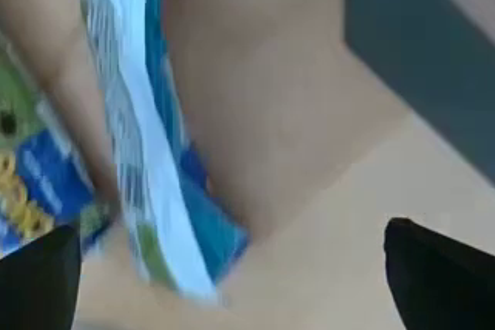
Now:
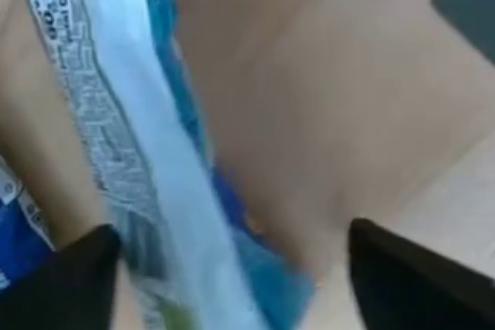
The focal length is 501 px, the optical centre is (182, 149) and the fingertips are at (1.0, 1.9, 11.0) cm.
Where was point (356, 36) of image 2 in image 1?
[294, 61]
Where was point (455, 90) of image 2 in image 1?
[361, 101]
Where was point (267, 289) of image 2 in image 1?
[210, 232]
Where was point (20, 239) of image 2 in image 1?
[70, 179]
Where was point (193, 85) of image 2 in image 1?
[175, 91]
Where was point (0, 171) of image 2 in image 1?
[62, 134]
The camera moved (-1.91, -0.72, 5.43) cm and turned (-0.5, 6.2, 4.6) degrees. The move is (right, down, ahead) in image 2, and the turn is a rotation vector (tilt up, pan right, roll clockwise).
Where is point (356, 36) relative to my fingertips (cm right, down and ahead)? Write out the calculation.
Match in image 1: (294, 61)
Lens distortion: small
Corrected for the turn = (294, 61) rotated by (0.5, -6.2, -4.6) degrees = (231, 52)
Disparity in x = 231 - 356 = -125 px
Pixels from centre = 231 - 182 = 49 px
Depth = (focal length * move right - pixels from centre * move ahead) / disparity = (501 * (-1.91) - 49 * 5.43) / (-125) = (-956.91 - 266.07) / (-125) = -1222.98 / (-125) = 9.8 cm
Right of the camera = (x - centre x) * depth / focal length = (356 - 182) * 9.8 / 501 = 3.4 cm
Down from the camera = (y - centre y) * depth / focal length = (36 - 149) * 9.8 / 501 = -2.2 cm
From the fingertips = (right, down, depth) - fingertips = (3.4, -2.2, 9.8) - (1.0, 1.9, 11.0) = (2.4, -4.1, -1.2) cm
If I closed now, would that point be between the fingertips? no
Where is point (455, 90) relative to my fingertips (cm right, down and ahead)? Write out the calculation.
Match in image 1: (361, 101)
Lens distortion: small
Corrected for the turn = (361, 101) rotated by (0.5, -6.2, -4.6) degrees = (298, 87)
Disparity in x = 298 - 455 = -157 px
Pixels from centre = 298 - 182 = 116 px
Depth = (focal length * move right - pixels from centre * move ahead) / disparity = (501 * (-1.91) - 116 * 5.43) / (-157) = (-956.91 - 629.88) / (-157) = -1586.79 / (-157) = 10.1 cm
Right of the camera = (x - centre x) * depth / focal length = (455 - 182) * 10.1 / 501 = 5.5 cm
Down from the camera = (y - centre y) * depth / focal length = (90 - 149) * 10.1 / 501 = -1.2 cm
From the fingertips = (right, down, depth) - fingertips = (5.5, -1.2, 10.1) - (1.0, 1.9, 11.0) = (4.5, -3.1, -0.9) cm
If I closed now, would that point be between the fingertips? no
